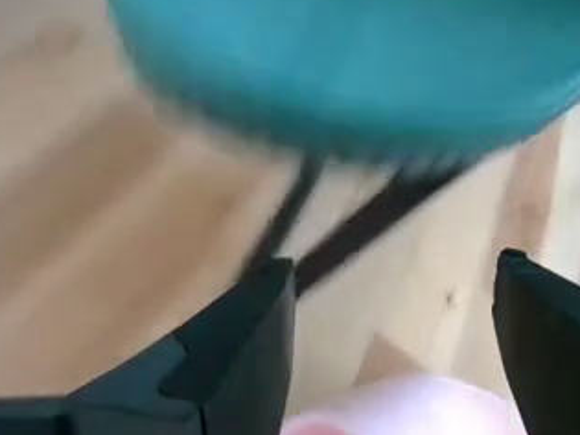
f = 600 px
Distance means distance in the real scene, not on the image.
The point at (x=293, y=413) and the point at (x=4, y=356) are 117 mm apart.
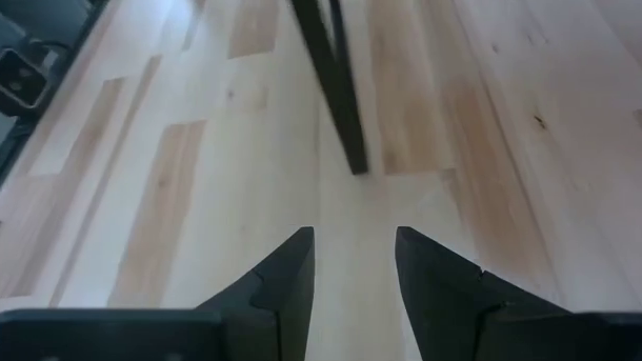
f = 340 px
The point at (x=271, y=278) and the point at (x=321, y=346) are 123 mm apart.
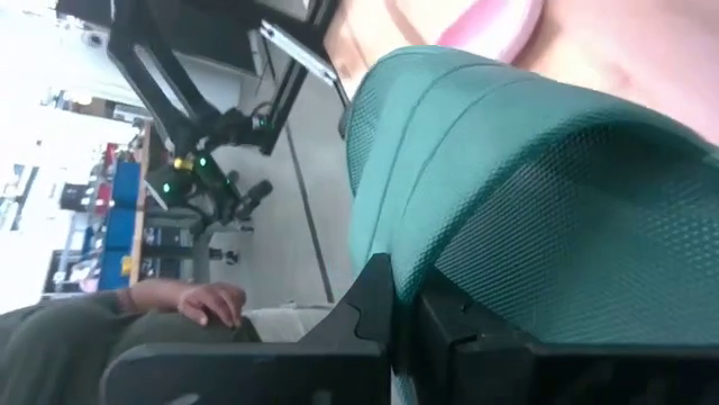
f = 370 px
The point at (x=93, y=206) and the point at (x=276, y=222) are 2551 mm apart.
